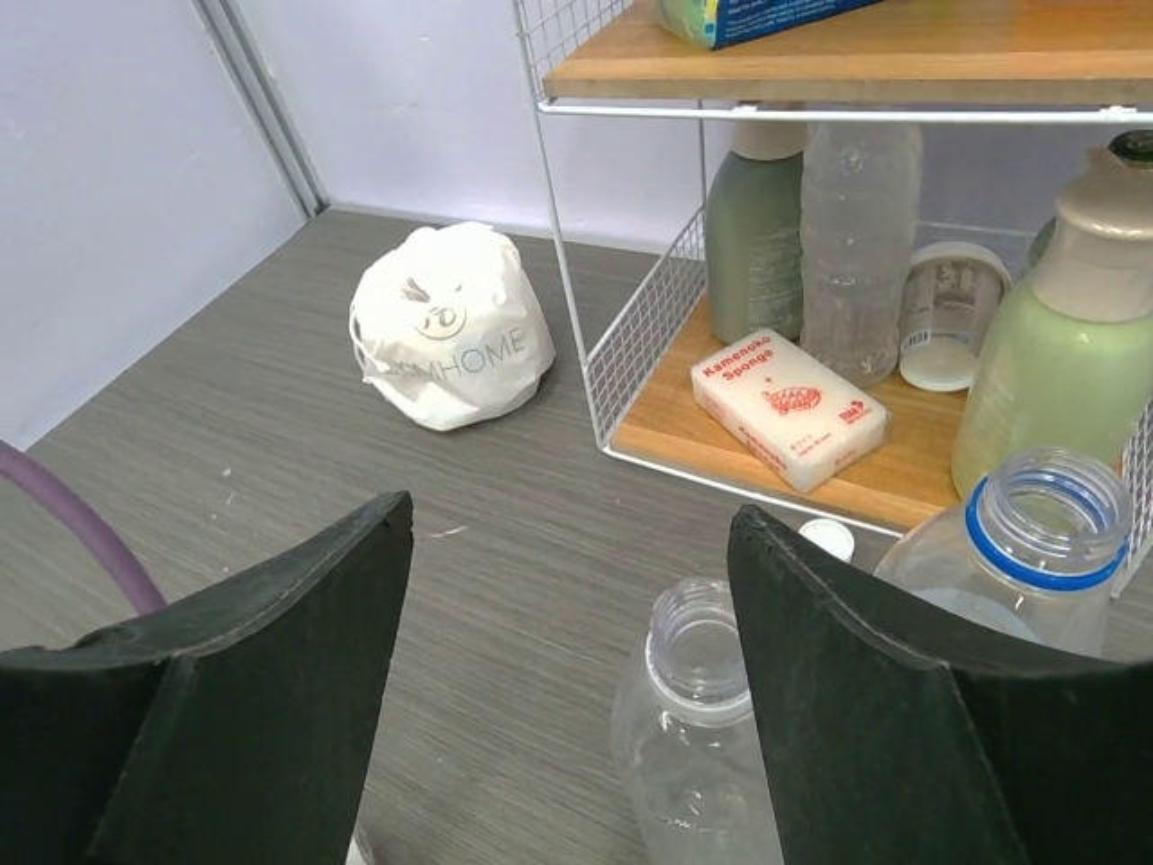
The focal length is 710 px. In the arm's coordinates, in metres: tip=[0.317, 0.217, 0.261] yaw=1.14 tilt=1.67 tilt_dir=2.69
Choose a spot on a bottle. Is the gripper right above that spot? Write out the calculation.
Bottle: pixel (862, 166)
Going straight down, the gripper lands at: (675, 853)
Error right in the image ≈ 0.140 m
Error up in the image ≈ 0.263 m
Image right, in the arm's axes = (cos(yaw), sin(yaw)) = (cos(1.14), sin(1.14)) = (0.418, 0.909)
Image up, in the arm's axes = (-sin(yaw), cos(yaw)) = (-0.909, 0.418)
Move = error right · image right + error up · image up = 0.140 · (0.418, 0.909) + 0.263 · (-0.909, 0.418) = (-0.181, 0.237) m
New position = tip + move = (0.317, 0.217) + (-0.181, 0.237) = (0.136, 0.454) m
Length of the move = √((-0.181)² + 0.237²) = 0.298 m
Lined up (within 0.02 m)? 0.298 ≥ 0.02, so no
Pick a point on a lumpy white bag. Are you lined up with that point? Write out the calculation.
Lumpy white bag: pixel (445, 323)
Going straight down, the gripper lands at: (675, 853)
Error right in the image ≈ -0.113 m
Error up in the image ≈ 0.288 m
Image right, in the arm's axes = (cos(yaw), sin(yaw)) = (cos(1.14), sin(1.14)) = (0.418, 0.909)
Image up, in the arm's axes = (-sin(yaw), cos(yaw)) = (-0.909, 0.418)
Move = error right · image right + error up · image up = -0.113 · (0.418, 0.909) + 0.288 · (-0.909, 0.418) = (-0.309, 0.018) m
New position = tip + move = (0.317, 0.217) + (-0.309, 0.018) = (0.008, 0.235) m
Length of the move = √((-0.309)² + 0.018²) = 0.310 m
Lined up (within 0.02 m)? 0.310 ≥ 0.02, so no
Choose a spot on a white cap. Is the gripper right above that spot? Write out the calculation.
White cap: pixel (759, 139)
Going straight down, the gripper lands at: (675, 853)
Error right in the image ≈ 0.097 m
Error up in the image ≈ 0.318 m
Image right, in the arm's axes = (cos(yaw), sin(yaw)) = (cos(1.14), sin(1.14)) = (0.418, 0.909)
Image up, in the arm's axes = (-sin(yaw), cos(yaw)) = (-0.909, 0.418)
Move = error right · image right + error up · image up = 0.097 · (0.418, 0.909) + 0.318 · (-0.909, 0.418) = (-0.249, 0.221) m
New position = tip + move = (0.317, 0.217) + (-0.249, 0.221) = (0.068, 0.438) m
Length of the move = √((-0.249)² + 0.221²) = 0.333 m
Lined up (within 0.02 m)? 0.333 ≥ 0.02, so no
